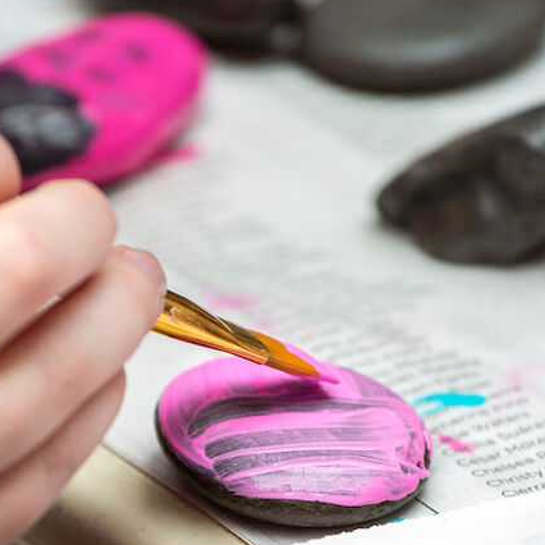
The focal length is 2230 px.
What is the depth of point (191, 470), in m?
0.407
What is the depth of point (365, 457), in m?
0.406
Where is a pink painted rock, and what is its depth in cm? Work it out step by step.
Position in the image: (293, 440)
Edge pixels: (156, 417), (427, 467)
Size in pixels = √((427 - 156)² + (467 - 417)²) = 276 px
Actual size ≈ 5.1 cm
Depth = focal length × actual size / size in pixels = 2230 × 5.1 / 276 = 41.2 cm
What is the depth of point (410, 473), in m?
0.405
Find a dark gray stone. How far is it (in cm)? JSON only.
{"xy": [508, 183], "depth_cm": 49.1}
